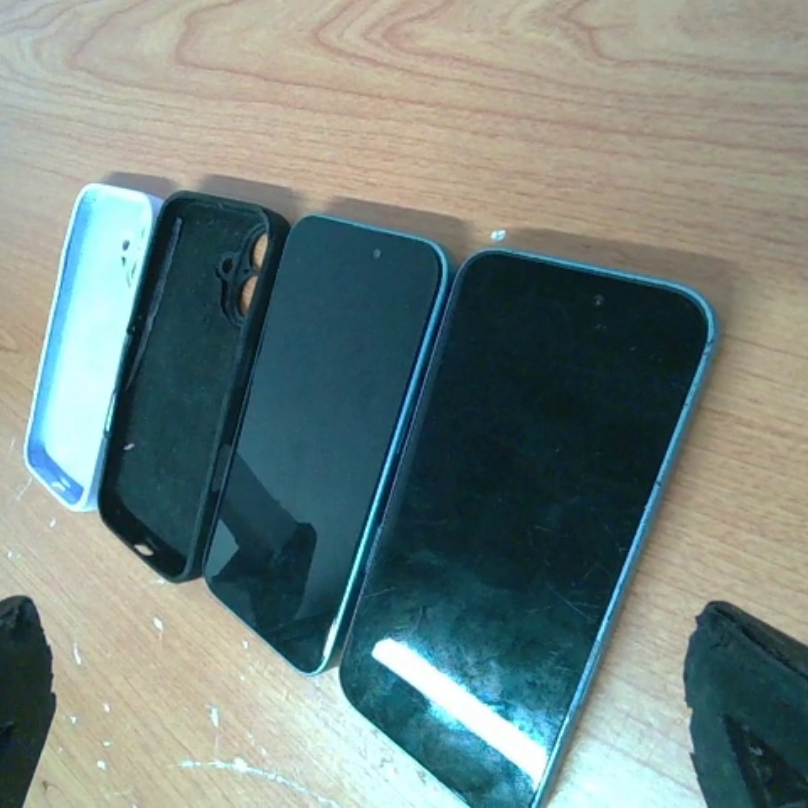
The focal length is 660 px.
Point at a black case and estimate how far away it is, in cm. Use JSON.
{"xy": [191, 344], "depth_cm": 27.1}
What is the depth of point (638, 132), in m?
0.167
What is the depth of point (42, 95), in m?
0.387
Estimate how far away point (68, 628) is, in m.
0.331
